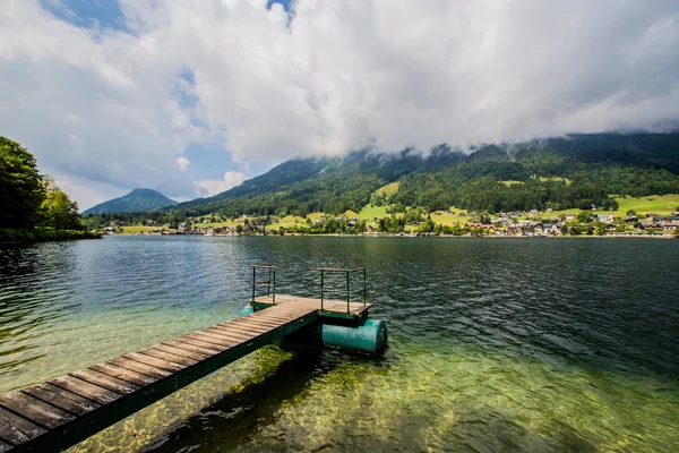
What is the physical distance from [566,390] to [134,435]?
15.1 metres

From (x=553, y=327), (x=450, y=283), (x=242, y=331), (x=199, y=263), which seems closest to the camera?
(x=242, y=331)

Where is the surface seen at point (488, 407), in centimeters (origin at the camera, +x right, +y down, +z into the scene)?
(511, 620, 1086)

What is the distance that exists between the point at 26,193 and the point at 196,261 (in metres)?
51.0

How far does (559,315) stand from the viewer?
23844 millimetres

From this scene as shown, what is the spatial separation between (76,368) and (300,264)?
4326 cm

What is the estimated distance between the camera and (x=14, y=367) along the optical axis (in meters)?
13.3

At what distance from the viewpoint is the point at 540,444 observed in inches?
351

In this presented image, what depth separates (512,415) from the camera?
34.2 ft

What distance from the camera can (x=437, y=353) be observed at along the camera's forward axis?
1577cm

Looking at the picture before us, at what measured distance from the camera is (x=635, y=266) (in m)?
52.2

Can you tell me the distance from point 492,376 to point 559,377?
9.54ft

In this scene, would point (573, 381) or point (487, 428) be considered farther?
point (573, 381)

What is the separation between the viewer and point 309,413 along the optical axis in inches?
404

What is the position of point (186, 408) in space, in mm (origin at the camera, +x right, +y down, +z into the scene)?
(-5073, 6010, 10461)

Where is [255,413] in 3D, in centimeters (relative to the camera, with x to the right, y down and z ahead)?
(-271, 603, 1017)

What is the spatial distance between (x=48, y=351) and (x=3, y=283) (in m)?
25.0

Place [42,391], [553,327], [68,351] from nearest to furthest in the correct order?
[42,391] < [68,351] < [553,327]

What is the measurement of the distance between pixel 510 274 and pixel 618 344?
2817 cm

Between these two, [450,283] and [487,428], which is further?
[450,283]

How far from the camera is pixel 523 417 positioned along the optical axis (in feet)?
33.8

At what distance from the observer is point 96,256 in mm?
62812
